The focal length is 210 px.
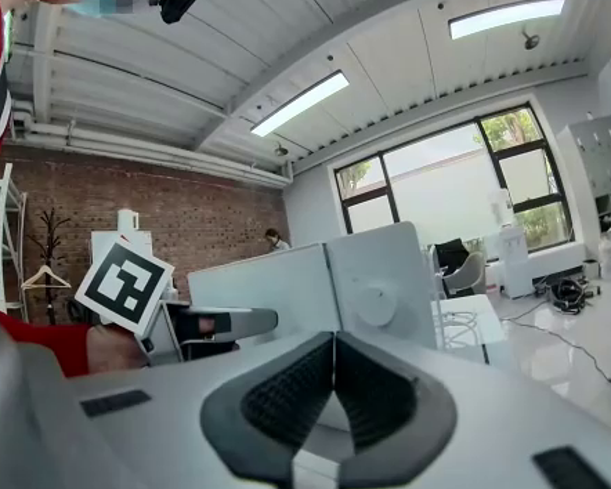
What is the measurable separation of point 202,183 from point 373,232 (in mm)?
3254

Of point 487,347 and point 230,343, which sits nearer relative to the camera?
point 230,343

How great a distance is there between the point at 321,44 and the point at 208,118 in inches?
63.50

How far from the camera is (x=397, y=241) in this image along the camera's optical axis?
18.7 cm

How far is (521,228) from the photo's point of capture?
1658 mm

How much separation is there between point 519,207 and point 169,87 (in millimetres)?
4558

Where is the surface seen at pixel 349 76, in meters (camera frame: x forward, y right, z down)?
(1.881, 0.437, -1.872)

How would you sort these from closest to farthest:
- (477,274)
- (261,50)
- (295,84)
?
(477,274) < (261,50) < (295,84)

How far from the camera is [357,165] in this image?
349.8 centimetres

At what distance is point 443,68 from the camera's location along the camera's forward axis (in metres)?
1.682

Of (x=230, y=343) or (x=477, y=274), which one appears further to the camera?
(x=477, y=274)

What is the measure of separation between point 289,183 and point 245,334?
3832mm

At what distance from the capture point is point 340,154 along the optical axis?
3.410 meters

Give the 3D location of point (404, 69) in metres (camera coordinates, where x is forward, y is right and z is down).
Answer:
(1.763, 1.081, -2.014)

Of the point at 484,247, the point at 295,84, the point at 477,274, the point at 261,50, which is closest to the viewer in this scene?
the point at 477,274

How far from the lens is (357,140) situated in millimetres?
3081

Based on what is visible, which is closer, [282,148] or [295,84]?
[295,84]

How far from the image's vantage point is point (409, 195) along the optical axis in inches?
117.52

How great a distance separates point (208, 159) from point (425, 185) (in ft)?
10.545

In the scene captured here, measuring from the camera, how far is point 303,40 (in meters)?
1.396

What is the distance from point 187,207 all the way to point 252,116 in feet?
4.816

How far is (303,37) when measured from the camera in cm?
137.0

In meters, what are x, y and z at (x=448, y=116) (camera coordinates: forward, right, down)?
(2.298, 2.055, -1.876)
